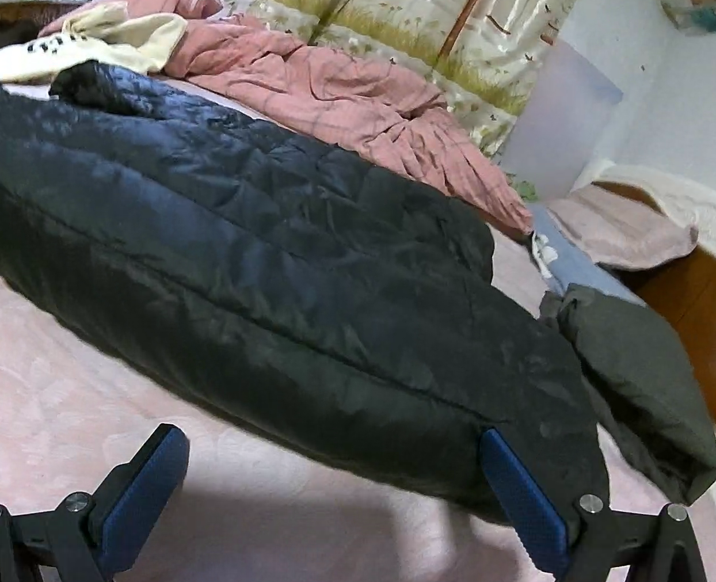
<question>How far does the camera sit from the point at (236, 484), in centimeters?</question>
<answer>9.6 centimeters</answer>
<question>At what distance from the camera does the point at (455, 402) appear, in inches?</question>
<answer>4.4 inches</answer>
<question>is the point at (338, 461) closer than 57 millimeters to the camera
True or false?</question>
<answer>False</answer>
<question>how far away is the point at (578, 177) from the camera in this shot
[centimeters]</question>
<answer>130.1 centimeters</answer>
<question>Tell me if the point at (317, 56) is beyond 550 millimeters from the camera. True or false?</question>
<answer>True</answer>
